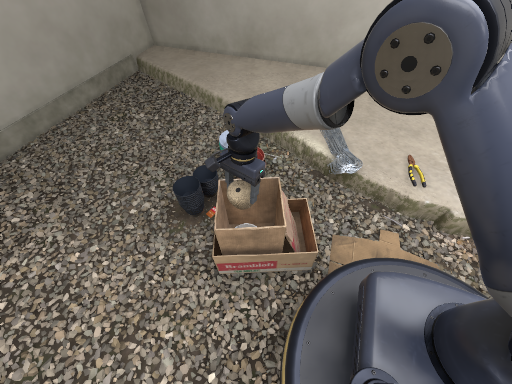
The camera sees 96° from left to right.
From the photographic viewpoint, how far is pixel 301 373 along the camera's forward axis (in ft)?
1.57

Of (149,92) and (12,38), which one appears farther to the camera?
(149,92)

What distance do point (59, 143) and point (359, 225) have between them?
5.740ft

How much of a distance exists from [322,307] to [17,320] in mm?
1024

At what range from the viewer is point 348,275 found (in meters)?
0.60

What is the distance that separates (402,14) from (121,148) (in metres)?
1.49

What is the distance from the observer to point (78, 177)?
3.979 ft

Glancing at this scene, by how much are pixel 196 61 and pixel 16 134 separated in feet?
4.20

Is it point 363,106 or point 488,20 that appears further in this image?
point 363,106

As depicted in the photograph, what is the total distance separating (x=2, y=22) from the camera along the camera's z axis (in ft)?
3.86

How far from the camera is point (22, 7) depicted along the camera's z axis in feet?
4.04

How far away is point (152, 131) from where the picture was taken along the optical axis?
1443mm

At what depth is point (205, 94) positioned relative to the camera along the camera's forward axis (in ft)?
5.24

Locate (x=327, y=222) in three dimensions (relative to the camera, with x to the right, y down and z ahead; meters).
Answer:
(0.313, 0.133, 1.004)

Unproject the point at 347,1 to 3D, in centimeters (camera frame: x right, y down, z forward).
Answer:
(56.7, -118.0, 142.1)

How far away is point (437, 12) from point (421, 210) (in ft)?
3.35

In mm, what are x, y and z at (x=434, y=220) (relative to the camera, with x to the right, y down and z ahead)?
(769, 123, 988)

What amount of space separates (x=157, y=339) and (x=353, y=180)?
3.301 ft

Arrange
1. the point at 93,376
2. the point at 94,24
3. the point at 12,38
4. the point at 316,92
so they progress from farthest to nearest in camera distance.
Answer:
the point at 94,24 → the point at 12,38 → the point at 93,376 → the point at 316,92

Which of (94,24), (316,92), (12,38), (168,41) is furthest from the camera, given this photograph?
(168,41)

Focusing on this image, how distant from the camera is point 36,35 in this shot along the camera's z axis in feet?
4.32

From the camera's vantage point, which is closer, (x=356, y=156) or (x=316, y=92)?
(x=316, y=92)

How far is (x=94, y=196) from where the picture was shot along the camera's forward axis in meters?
1.14
